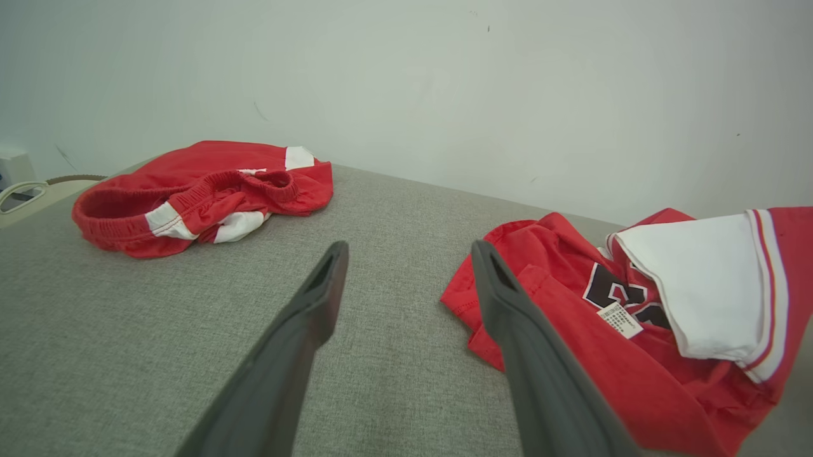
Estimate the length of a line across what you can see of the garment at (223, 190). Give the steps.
Real size ≈ 22.9 cm
Opposite edges: (75, 222), (331, 167)
Size in the image = √((331 − 75)² + (222 − 167)²) = 262 px
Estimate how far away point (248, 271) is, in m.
0.232
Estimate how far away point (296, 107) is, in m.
0.577
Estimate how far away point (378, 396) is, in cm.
17.7
